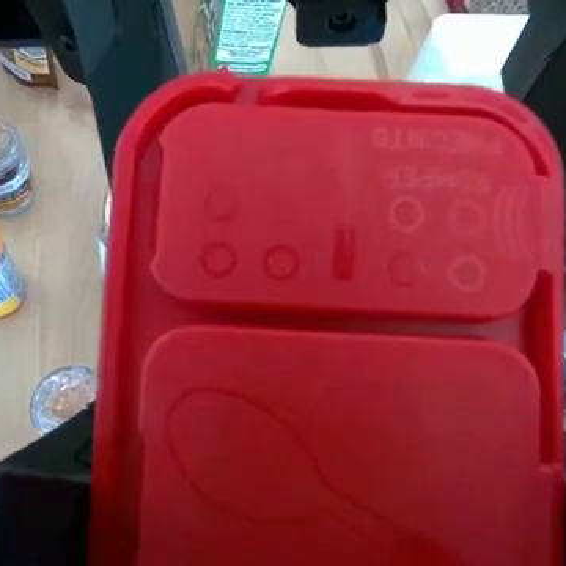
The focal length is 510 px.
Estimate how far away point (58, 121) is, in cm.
36.9
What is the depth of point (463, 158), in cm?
5.2
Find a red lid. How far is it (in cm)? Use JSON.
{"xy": [337, 297], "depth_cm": 5.0}
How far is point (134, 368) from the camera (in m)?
0.052
